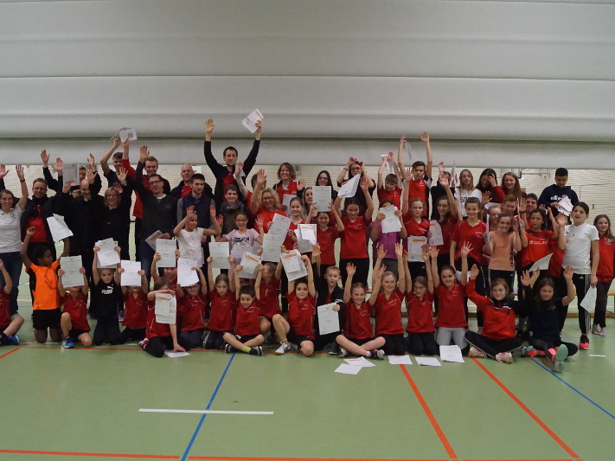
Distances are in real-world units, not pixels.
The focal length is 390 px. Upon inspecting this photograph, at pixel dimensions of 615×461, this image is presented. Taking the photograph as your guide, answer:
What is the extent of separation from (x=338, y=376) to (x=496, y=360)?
6.44 ft

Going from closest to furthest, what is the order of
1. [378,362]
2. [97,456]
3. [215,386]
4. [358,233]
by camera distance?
[97,456] → [215,386] → [378,362] → [358,233]

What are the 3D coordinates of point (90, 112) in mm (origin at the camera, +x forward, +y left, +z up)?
(5696, 3190, 1727)

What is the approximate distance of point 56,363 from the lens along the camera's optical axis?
439 cm

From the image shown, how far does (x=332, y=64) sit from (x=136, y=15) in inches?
117

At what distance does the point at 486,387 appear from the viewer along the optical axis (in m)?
3.93

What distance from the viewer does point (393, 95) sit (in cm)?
575

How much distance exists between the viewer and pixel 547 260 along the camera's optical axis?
4895 mm

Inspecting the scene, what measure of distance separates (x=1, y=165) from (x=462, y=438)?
646 cm

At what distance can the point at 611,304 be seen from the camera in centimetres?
779

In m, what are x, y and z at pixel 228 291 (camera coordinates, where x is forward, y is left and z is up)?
(5.14, 1.04, -0.81)

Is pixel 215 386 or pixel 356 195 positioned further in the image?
pixel 356 195

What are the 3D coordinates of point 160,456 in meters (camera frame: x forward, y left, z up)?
(2.74, 1.03, -1.59)

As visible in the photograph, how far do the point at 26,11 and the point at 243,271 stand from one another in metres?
4.98

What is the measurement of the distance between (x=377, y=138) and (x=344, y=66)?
3.80 feet

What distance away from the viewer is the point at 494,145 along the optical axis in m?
5.89

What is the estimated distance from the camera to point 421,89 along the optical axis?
18.8ft

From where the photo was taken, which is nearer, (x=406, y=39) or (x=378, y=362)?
(x=378, y=362)

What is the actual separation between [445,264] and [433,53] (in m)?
3.05

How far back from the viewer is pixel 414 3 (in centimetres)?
572

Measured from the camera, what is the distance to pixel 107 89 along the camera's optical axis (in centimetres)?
569

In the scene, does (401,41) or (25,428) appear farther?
(401,41)

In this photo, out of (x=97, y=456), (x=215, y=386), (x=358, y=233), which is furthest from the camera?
(x=358, y=233)
